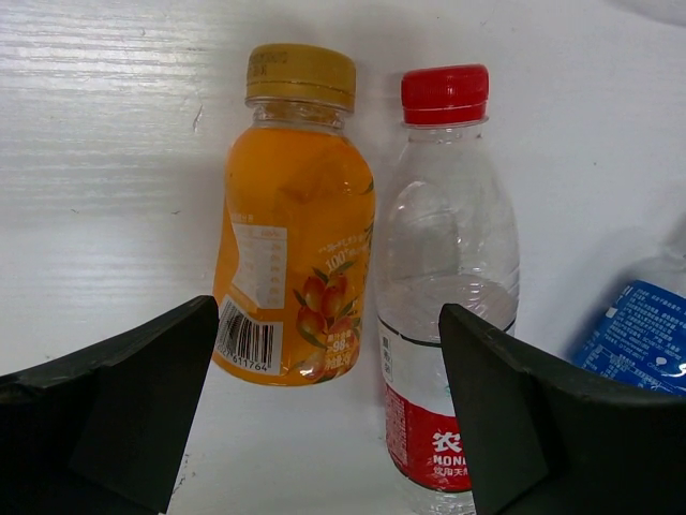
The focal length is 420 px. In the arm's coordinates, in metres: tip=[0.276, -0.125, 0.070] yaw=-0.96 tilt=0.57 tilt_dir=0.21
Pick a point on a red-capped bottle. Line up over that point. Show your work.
Red-capped bottle: at (449, 268)
Spot straight below the gripper: (325, 308)
Gap right in the picture ≈ 0.051 m
Gap up in the picture ≈ 0.007 m
Picture right, in the arm's axes = (cos(yaw), sin(yaw)) = (cos(-0.96), sin(-0.96)) = (0.574, -0.819)
Picture up, in the arm's axes = (-sin(yaw), cos(yaw)) = (0.819, 0.574)
Move = gap right * picture right + gap up * picture up = 0.051 * (0.574, -0.819) + 0.007 * (0.819, 0.574) = (0.035, -0.038) m
Target = tip + move = (0.276, -0.125) + (0.035, -0.038) = (0.311, -0.163) m
Distance to move = sqrt(0.035^2 + (-0.038)^2) = 0.052 m
Lined up before the move (within 0.02 m)? 0.052 >= 0.02, so no
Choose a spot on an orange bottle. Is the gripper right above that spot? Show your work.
Orange bottle: at (291, 247)
Spot straight below the gripper: (325, 308)
Gap right in the picture ≈ -0.011 m
Gap up in the picture ≈ 0.024 m
Picture right, in the arm's axes = (cos(yaw), sin(yaw)) = (cos(-0.96), sin(-0.96)) = (0.574, -0.819)
Picture up, in the arm's axes = (-sin(yaw), cos(yaw)) = (0.819, 0.574)
Move = gap right * picture right + gap up * picture up = -0.011 * (0.574, -0.819) + 0.024 * (0.819, 0.574) = (0.013, 0.023) m
Target = tip + move = (0.276, -0.125) + (0.013, 0.023) = (0.289, -0.102) m
Distance to move = sqrt(0.013^2 + 0.023^2) = 0.026 m
Lined up (within 0.02 m)? 0.026 >= 0.02, so no
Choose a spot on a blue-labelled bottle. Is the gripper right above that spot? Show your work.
Blue-labelled bottle: at (637, 338)
Spot straight below the gripper: (325, 308)
Gap right in the picture ≈ 0.173 m
Gap up in the picture ≈ -0.049 m
Picture right, in the arm's axes = (cos(yaw), sin(yaw)) = (cos(-0.96), sin(-0.96)) = (0.574, -0.819)
Picture up, in the arm's axes = (-sin(yaw), cos(yaw)) = (0.819, 0.574)
Move = gap right * picture right + gap up * picture up = 0.173 * (0.574, -0.819) + (-0.049) * (0.819, 0.574) = (0.059, -0.170) m
Target = tip + move = (0.276, -0.125) + (0.059, -0.170) = (0.335, -0.295) m
Distance to move = sqrt(0.059^2 + (-0.170)^2) = 0.180 m
Lined up (within 0.02 m)? 0.180 >= 0.02, so no
